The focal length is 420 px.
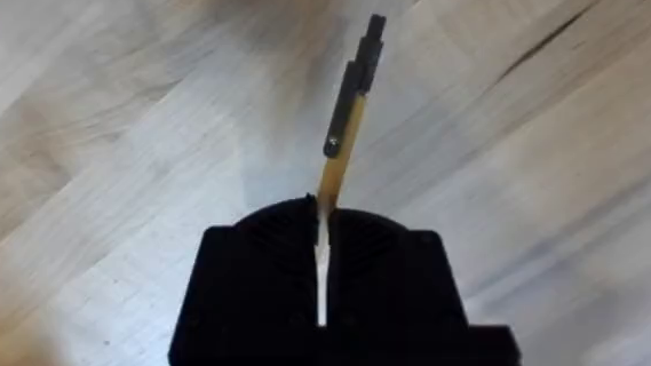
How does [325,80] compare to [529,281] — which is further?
[529,281]

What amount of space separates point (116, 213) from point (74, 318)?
0.091m

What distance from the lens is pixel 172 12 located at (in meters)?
0.198

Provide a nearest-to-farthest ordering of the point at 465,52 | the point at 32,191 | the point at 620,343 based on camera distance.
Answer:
the point at 465,52, the point at 32,191, the point at 620,343

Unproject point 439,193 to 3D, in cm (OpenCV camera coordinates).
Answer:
(6.9, 0.6, 25.3)

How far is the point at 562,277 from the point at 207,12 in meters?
0.276

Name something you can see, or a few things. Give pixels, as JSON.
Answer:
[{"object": "pen", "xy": [350, 102]}]

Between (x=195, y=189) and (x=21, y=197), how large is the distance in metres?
0.100

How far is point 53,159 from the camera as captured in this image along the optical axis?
22.9 cm

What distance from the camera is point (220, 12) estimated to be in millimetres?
199

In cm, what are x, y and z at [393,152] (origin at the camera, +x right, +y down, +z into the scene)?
(3.8, -1.7, 23.9)

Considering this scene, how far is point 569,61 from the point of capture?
221 mm

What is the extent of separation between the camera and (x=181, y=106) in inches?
8.65

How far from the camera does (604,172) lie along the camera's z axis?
0.253 meters

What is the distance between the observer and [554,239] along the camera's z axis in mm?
272

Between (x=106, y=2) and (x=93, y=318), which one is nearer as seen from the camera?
(x=106, y=2)

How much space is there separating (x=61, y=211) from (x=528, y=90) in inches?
10.77

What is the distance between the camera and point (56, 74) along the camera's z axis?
0.209m
